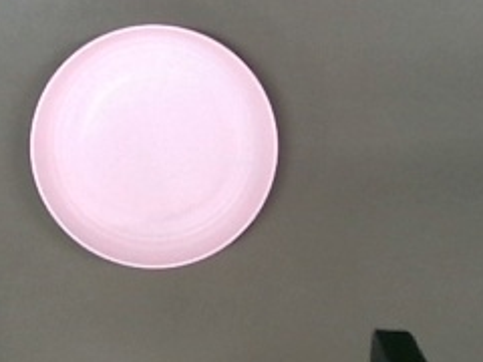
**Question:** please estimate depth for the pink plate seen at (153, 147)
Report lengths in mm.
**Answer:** 641

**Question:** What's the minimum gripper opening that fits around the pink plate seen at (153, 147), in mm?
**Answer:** 199

